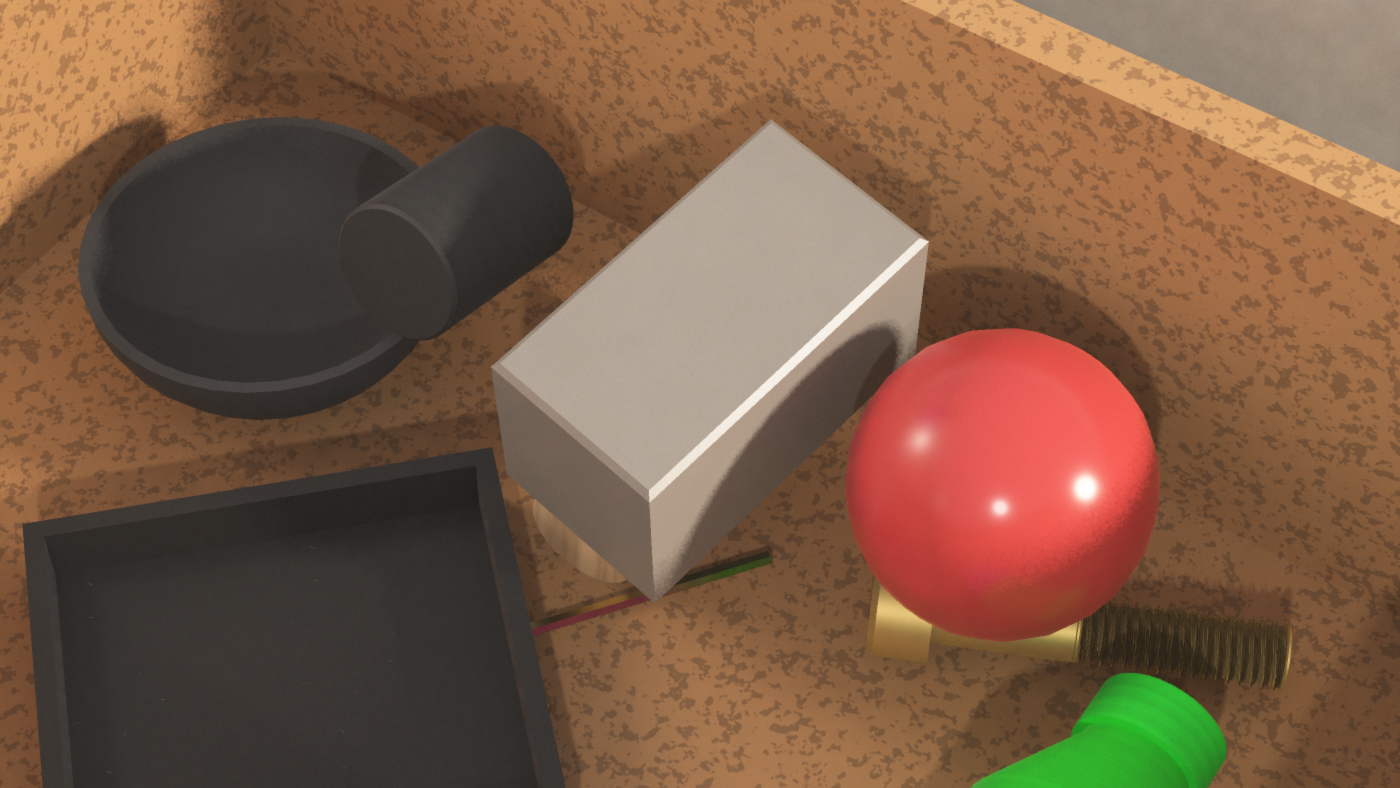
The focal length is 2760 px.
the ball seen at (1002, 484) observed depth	56 centimetres.
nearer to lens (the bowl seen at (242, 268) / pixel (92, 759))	Pixel (92, 759).
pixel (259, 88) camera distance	74 centimetres.
